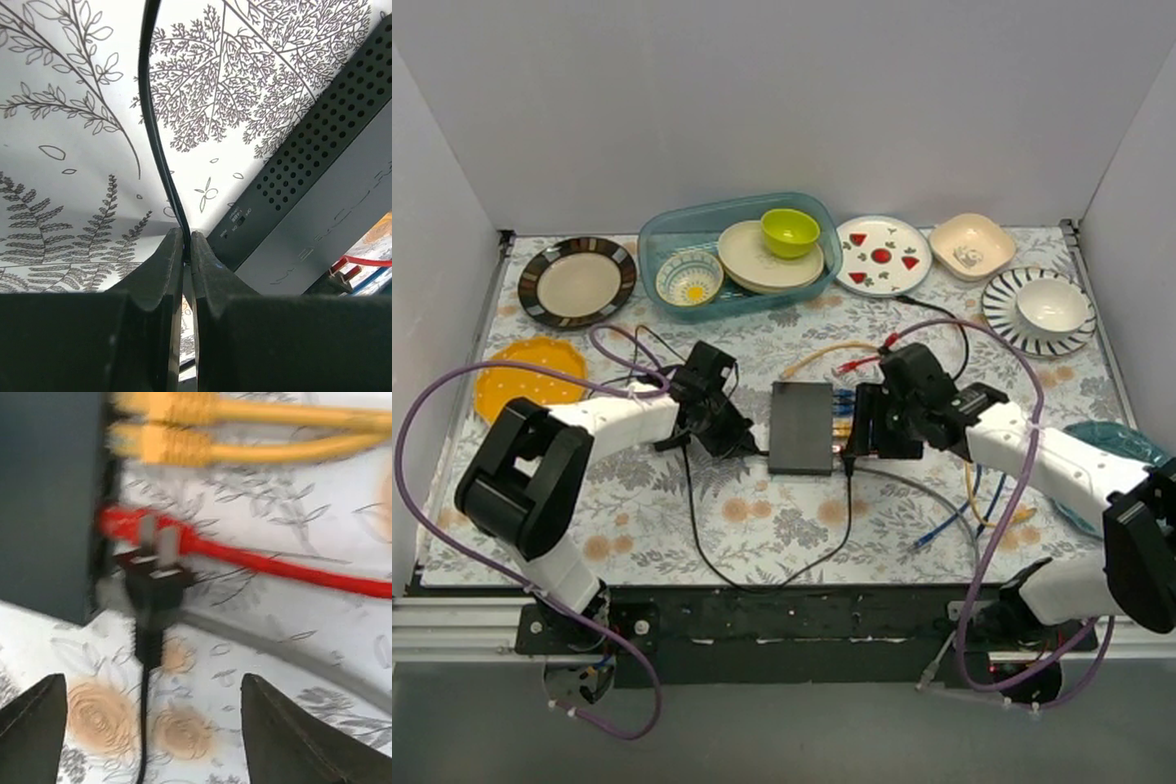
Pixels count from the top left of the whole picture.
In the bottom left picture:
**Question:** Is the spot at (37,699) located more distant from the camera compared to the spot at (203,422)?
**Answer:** No.

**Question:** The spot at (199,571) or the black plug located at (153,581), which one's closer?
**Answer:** The black plug located at (153,581).

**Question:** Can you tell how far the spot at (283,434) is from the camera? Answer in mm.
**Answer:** About 174 millimeters.

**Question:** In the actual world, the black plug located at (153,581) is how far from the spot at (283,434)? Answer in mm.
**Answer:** About 64 millimeters.

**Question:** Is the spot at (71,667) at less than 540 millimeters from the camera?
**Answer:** Yes.

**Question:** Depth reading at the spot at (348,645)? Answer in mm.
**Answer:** About 191 millimeters.

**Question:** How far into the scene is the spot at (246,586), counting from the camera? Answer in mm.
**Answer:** About 195 millimeters.

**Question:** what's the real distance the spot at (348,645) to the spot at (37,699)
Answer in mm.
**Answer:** About 119 millimeters.

